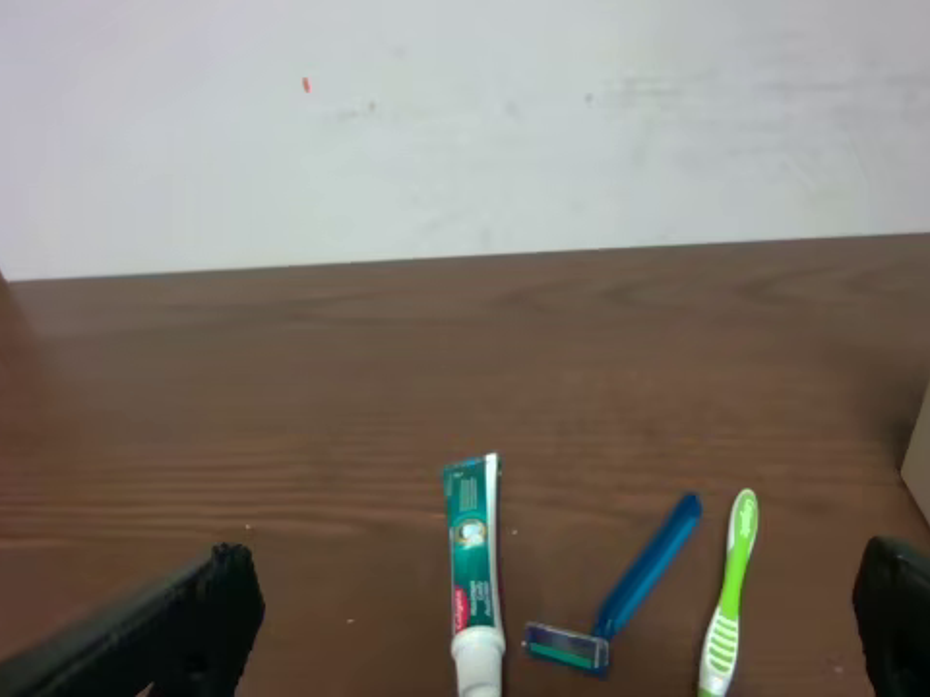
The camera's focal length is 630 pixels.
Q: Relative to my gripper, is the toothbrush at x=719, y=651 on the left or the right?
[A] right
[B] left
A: A
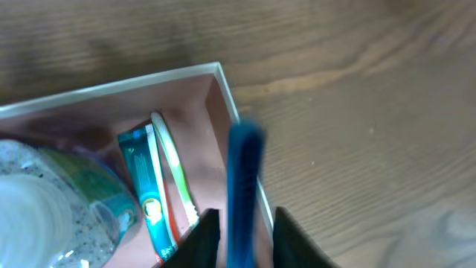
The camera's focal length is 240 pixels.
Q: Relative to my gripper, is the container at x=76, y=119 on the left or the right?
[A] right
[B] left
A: B
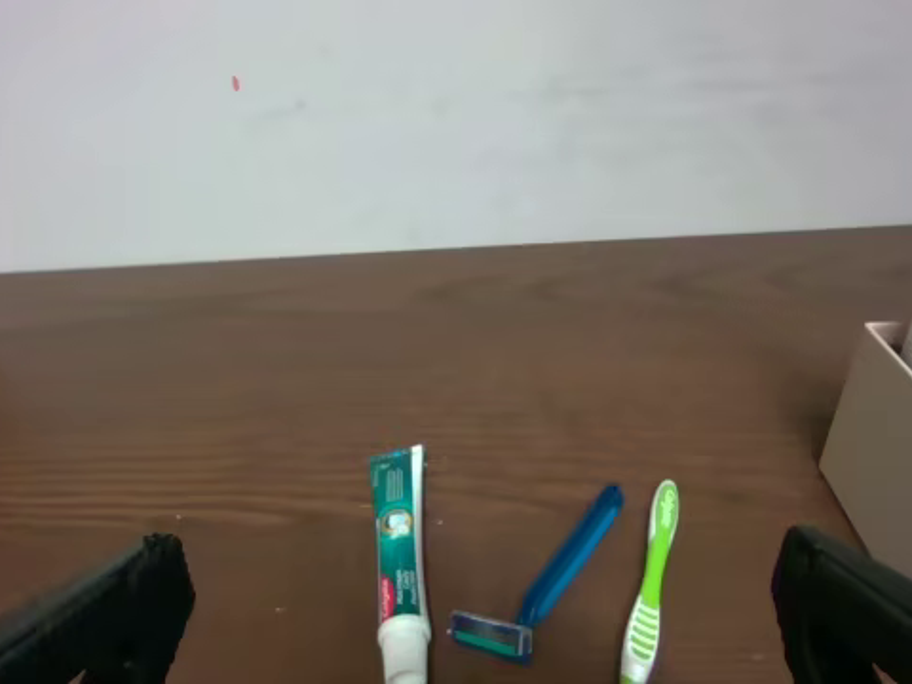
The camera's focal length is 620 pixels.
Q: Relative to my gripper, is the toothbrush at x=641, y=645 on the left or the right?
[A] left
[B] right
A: B
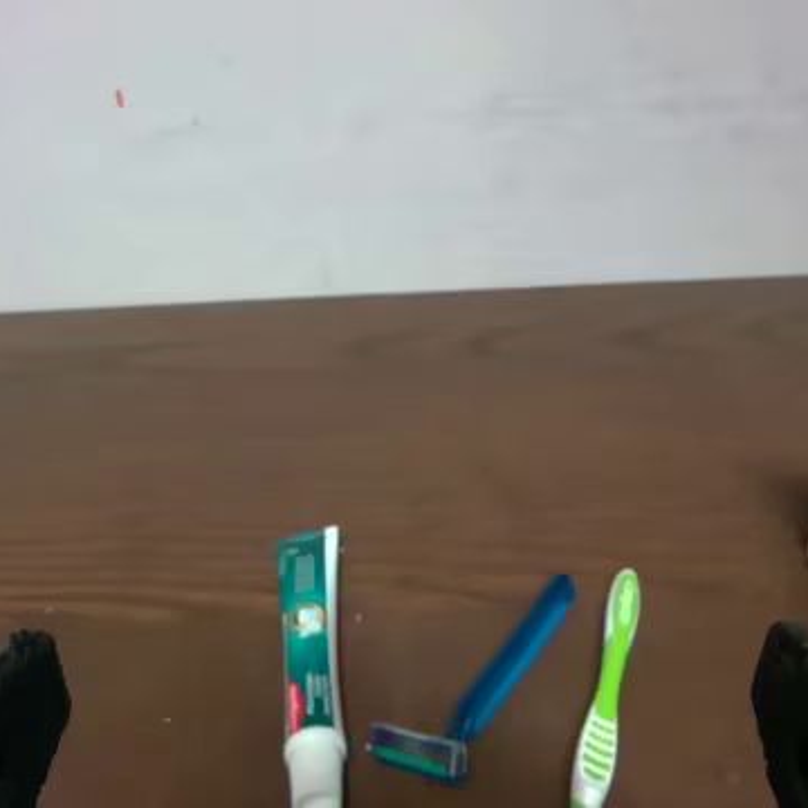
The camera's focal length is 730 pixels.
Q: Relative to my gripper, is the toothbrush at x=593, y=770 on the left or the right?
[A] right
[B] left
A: A
